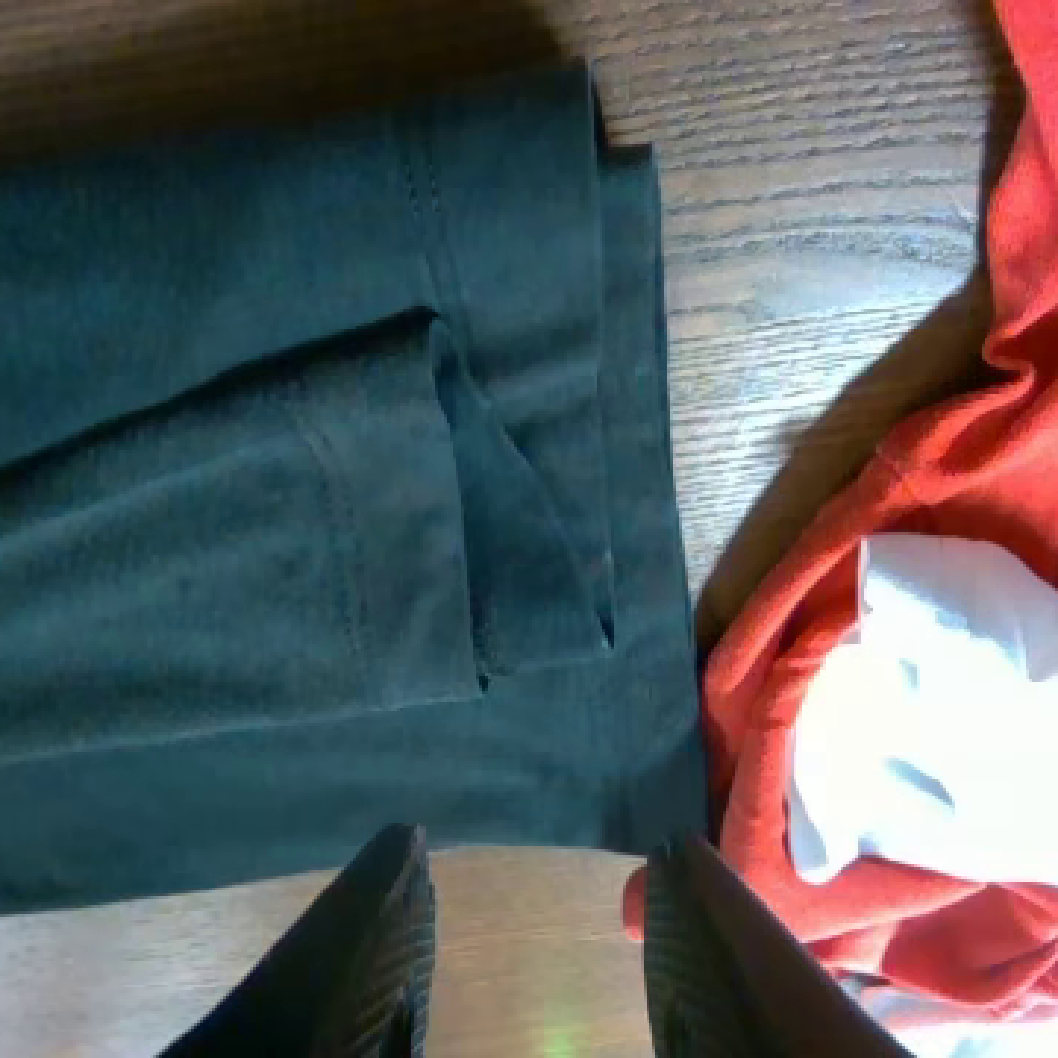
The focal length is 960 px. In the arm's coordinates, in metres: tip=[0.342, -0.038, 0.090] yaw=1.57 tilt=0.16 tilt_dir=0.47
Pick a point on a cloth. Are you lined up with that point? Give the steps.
Cloth: at (142, 530)
Where the gripper would land: (501, 451)
Gap right in the picture ≈ -0.064 m
Gap up in the picture ≈ -0.013 m
Picture right, in the arm's axes = (cos(yaw), sin(yaw)) = (cos(1.57), sin(1.57)) = (0.001, 1.000)
Picture up, in the arm's axes = (-sin(yaw), cos(yaw)) = (-1.000, 0.001)
Move = gap right × picture right + gap up × picture up = -0.064 × (0.001, 1.000) + (-0.013) × (-1.000, 0.001) = (0.013, -0.064) m
Target = tip + move = (0.342, -0.038) + (0.013, -0.064) = (0.355, -0.102) m
Length of the move = √(0.013² + (-0.064)²) = 0.065 m
Lined up (within 0.02 m)? 0.065 ≥ 0.02, so no
